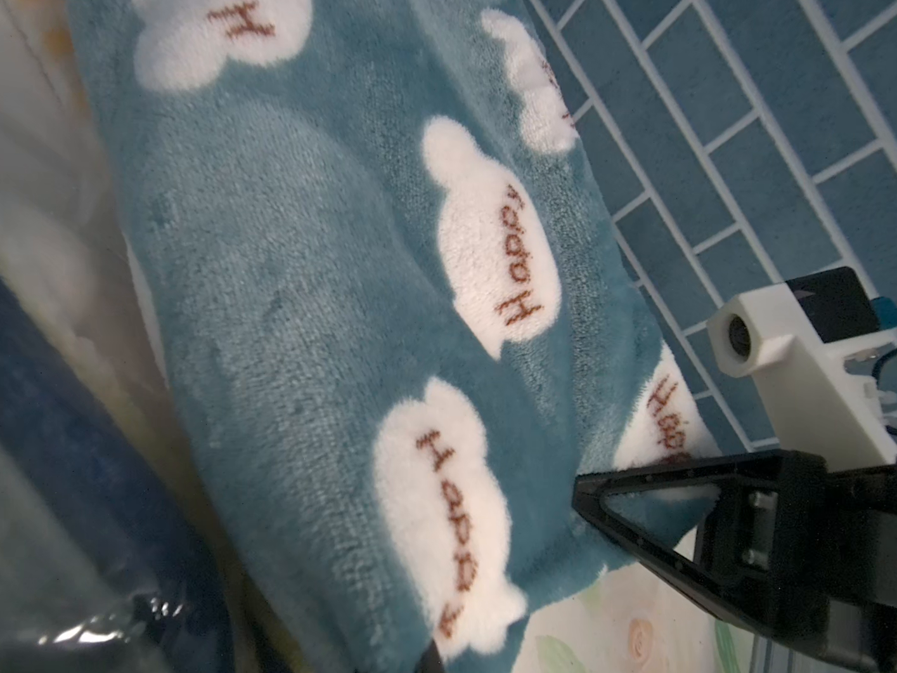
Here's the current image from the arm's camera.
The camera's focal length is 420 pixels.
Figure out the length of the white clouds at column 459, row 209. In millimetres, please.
I'd guess 83 millimetres.
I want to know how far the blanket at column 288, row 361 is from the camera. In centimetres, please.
9.3 centimetres or so.
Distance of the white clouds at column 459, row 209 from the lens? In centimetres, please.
That's 15.5 centimetres.
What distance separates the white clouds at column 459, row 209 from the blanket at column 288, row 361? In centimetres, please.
Roughly 9.5 centimetres.
